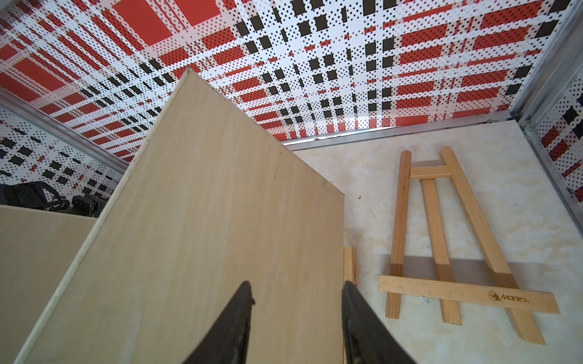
Quick check: how far is the folded easel seen at (x=457, y=291) from point (x=393, y=76), in inches? Number only. 14.6
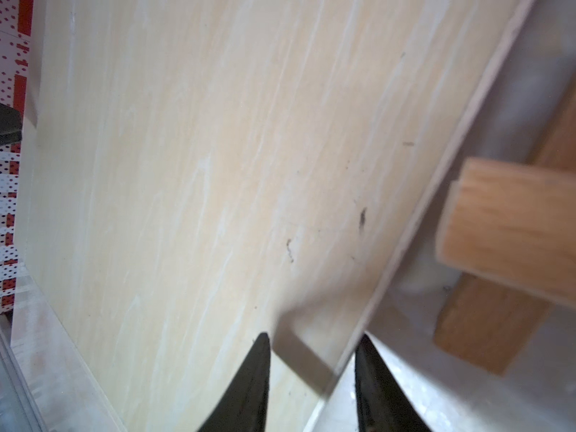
Quick check: how far is point (x=224, y=147) from point (x=223, y=281), in inches? Number only. 2.4
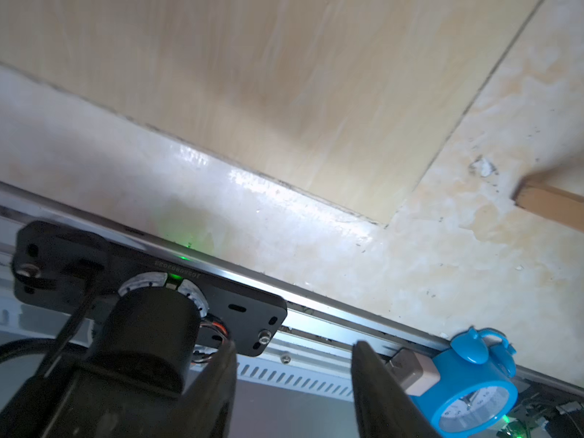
Quick check: how far is the blue alarm clock seen at (x=469, y=379) from the flat board seen at (x=279, y=76), in inches? Number only. 13.1
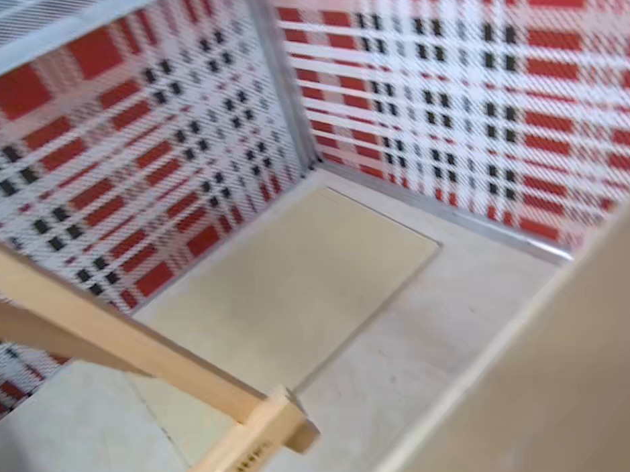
Quick check: how far is the thin wooden board seen at (x=588, y=412) from point (x=284, y=370), in inches? Number only. 17.6
